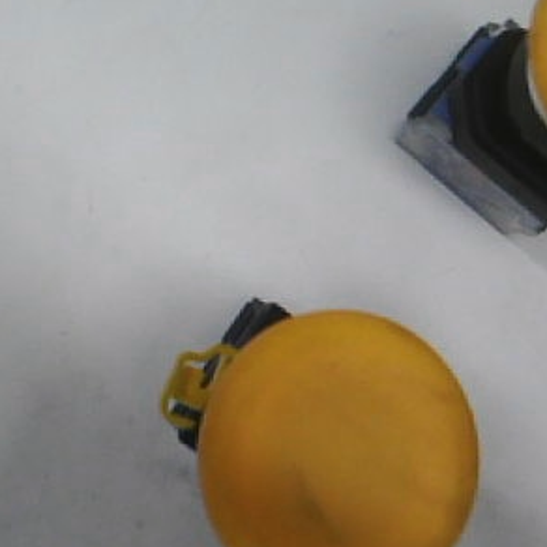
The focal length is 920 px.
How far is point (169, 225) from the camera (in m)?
0.196
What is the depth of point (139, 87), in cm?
20.0
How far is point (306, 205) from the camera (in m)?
0.201
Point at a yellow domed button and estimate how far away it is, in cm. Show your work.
Position in the image: (338, 448)
Edge pixels: (199, 459), (478, 459)
Apparent size = 478 − 199 = 279 px
Physical size ≈ 3.8 cm
Distance from the camera = focal length × physical size ÷ apparent size = 920 × 3.8 ÷ 279 = 12.5 cm
